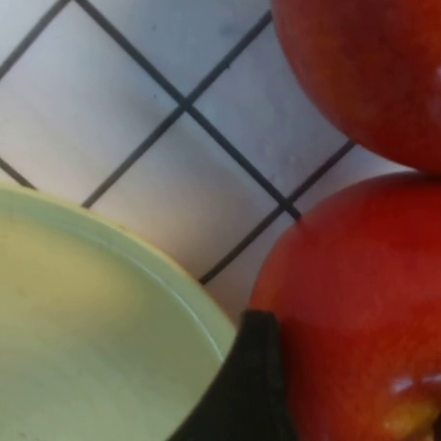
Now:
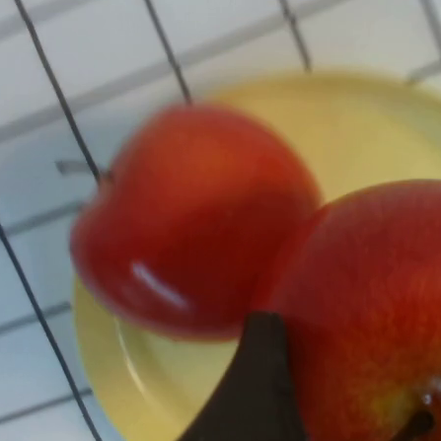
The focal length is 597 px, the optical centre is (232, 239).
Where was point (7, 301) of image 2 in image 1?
out of view
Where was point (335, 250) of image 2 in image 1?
moved
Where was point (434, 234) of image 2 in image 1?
moved
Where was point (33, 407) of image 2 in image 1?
out of view
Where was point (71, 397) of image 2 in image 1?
out of view
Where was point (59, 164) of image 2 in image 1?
out of view
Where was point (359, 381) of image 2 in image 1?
moved
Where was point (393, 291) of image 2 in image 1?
moved
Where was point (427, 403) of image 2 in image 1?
moved
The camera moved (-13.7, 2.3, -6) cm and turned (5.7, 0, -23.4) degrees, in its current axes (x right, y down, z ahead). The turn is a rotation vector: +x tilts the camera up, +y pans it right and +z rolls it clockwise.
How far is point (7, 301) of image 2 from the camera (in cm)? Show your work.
In image 1: out of view, so can't triangulate
Estimated depth ≈ 26.0 cm
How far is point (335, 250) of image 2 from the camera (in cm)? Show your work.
In image 1: it moved, so can't triangulate
Estimated depth ≈ 10.7 cm
